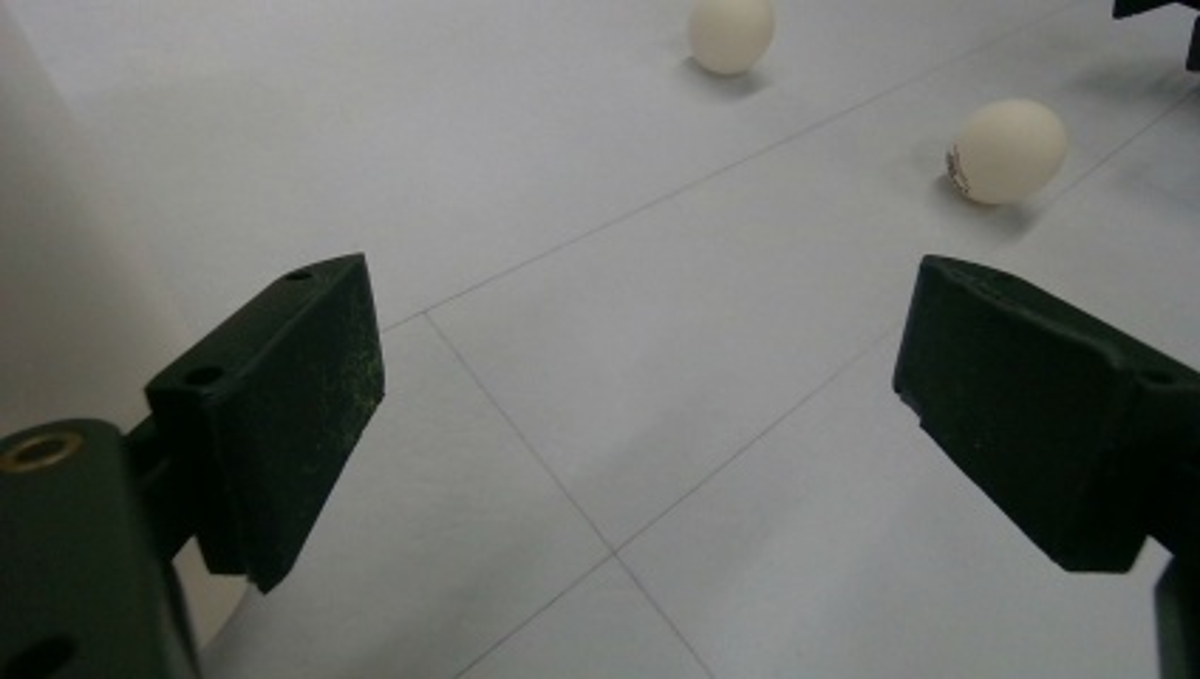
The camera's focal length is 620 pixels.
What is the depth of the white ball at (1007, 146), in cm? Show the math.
True size ≈ 3.8 cm
Edges: (1007, 100), (1007, 202)
Size in pixels = 202 - 100 = 102 px
Distance = focal length · true size / size in pixels = 620 · 3.8 / 102 = 23.1 cm
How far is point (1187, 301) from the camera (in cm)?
23.2
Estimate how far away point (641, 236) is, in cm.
22.1
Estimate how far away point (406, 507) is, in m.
0.150
